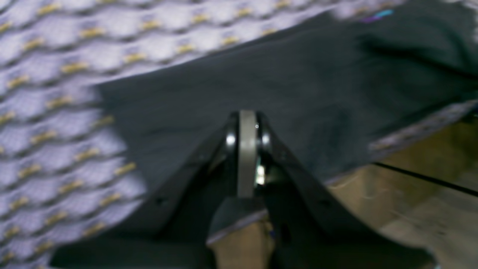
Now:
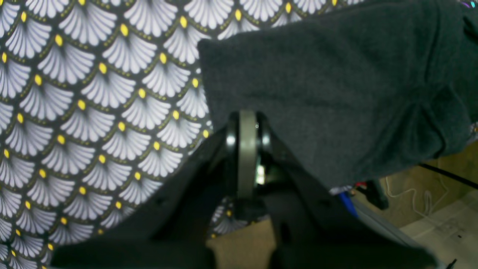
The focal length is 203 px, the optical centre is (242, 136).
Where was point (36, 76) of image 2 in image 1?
out of view
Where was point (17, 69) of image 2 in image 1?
out of view
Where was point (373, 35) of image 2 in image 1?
[270, 67]
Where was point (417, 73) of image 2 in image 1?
[322, 95]
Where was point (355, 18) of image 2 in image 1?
[248, 54]
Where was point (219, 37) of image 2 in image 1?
[121, 79]
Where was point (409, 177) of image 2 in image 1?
[380, 179]
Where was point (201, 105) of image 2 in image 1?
[113, 145]
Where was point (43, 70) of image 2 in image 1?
out of view
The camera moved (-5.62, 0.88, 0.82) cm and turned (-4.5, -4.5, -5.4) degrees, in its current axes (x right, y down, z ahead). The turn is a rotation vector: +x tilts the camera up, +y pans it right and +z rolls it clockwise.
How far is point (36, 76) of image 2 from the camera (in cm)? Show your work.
Match in image 1: out of view, so can't triangulate
Depth by eye: about 12.6 cm
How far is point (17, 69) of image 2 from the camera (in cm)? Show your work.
Match in image 1: out of view, so can't triangulate
Depth by eye: about 12.2 cm
